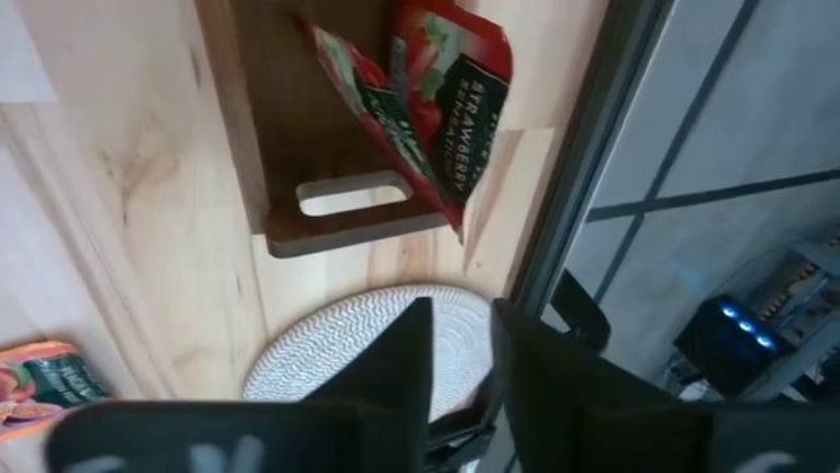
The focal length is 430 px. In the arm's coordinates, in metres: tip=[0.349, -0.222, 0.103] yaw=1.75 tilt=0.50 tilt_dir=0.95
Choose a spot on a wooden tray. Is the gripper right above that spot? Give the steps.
Wooden tray: at (302, 142)
Where the gripper would land: (355, 125)
Offset right in the image: about -0.024 m
Offset up in the image: about -0.004 m
Image right, in the arm's axes = (cos(yaw), sin(yaw)) = (cos(1.75), sin(1.75)) = (-0.178, 0.984)
Image up, in the arm's axes = (-sin(yaw), cos(yaw)) = (-0.984, -0.178)
Move = offset right * image right + offset up * image up = -0.024 * (-0.178, 0.984) + (-0.004) * (-0.984, -0.178) = (0.008, -0.023) m
Goal = tip + move = (0.349, -0.222) + (0.008, -0.023) = (0.357, -0.245) m
Distance to move = sqrt(0.008^2 + (-0.023)^2) = 0.024 m
Lined up (within 0.02 m)? 0.024 >= 0.02, so no
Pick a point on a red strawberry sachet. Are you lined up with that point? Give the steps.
Red strawberry sachet: at (427, 109)
Where the gripper would land: (355, 125)
Offset right in the image: about 0.014 m
Offset up in the image: about 0.026 m
Image right, in the arm's axes = (cos(yaw), sin(yaw)) = (cos(1.75), sin(1.75)) = (-0.178, 0.984)
Image up, in the arm's axes = (-sin(yaw), cos(yaw)) = (-0.984, -0.178)
Move = offset right * image right + offset up * image up = 0.014 * (-0.178, 0.984) + 0.026 * (-0.984, -0.178) = (-0.028, 0.009) m
Goal = tip + move = (0.349, -0.222) + (-0.028, 0.009) = (0.321, -0.213) m
Distance to move = sqrt((-0.028)^2 + 0.009^2) = 0.029 m
Lined up (within 0.02 m)? 0.029 >= 0.02, so no
